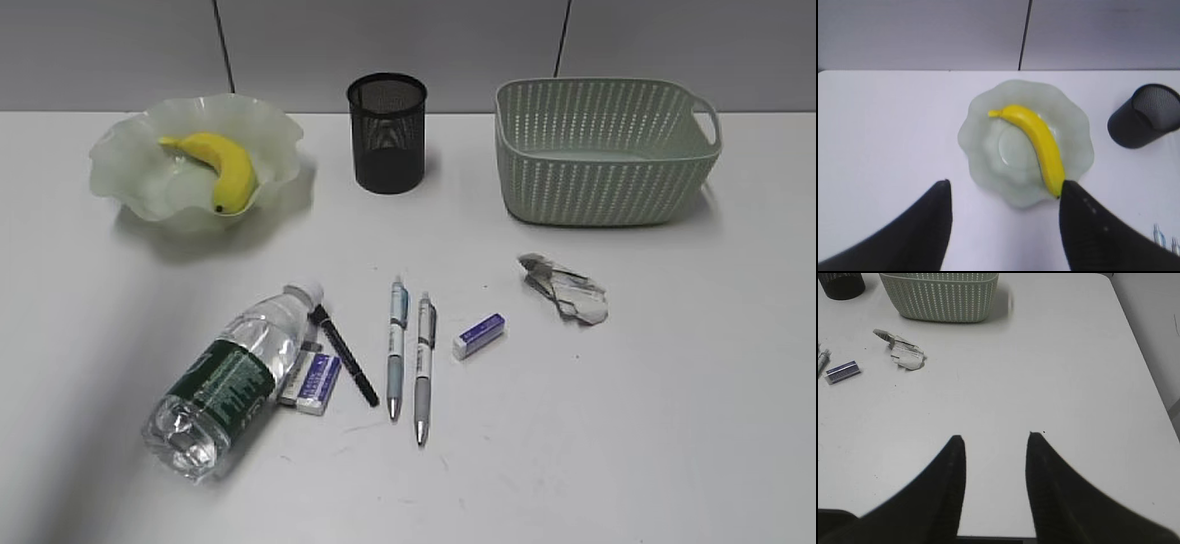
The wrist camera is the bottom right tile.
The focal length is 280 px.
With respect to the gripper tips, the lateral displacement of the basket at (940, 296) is 8.7 cm to the left.
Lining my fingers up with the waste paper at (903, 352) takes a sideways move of 14.6 cm to the left.
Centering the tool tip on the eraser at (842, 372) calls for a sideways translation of 22.4 cm to the left.
